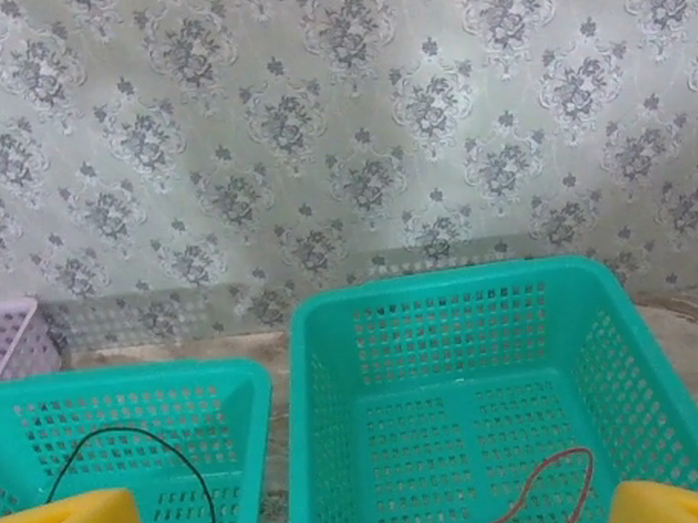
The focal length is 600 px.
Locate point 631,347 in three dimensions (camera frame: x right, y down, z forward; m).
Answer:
(0.205, 0.063, 0.422)

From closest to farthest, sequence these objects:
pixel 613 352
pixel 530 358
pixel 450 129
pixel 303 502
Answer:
pixel 303 502, pixel 613 352, pixel 450 129, pixel 530 358

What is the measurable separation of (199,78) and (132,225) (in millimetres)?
157

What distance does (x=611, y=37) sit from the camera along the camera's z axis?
0.440 meters

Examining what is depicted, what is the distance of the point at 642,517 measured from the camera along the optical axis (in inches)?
3.20

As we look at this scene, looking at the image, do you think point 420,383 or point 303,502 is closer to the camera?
point 303,502

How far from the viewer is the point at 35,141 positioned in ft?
1.613

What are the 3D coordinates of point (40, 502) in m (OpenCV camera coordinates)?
(-0.258, 0.202, 0.496)

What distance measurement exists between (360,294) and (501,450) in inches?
6.76

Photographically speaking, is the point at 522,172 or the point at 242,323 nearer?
the point at 522,172

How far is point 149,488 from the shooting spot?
0.494m

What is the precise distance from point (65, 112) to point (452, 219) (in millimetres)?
331

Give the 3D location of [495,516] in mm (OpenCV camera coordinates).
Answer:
(109, 191, 434)

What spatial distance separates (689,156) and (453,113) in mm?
210

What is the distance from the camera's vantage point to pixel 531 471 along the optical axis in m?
0.457

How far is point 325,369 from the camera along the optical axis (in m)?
0.489

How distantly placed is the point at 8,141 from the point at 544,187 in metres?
0.447

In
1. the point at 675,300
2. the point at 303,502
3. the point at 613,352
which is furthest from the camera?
the point at 675,300

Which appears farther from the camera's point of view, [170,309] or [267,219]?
[170,309]

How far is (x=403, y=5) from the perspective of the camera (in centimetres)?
42.7

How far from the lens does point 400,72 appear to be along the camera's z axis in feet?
1.501

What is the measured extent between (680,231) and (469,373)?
0.790ft

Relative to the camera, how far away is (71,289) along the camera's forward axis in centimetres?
58.9
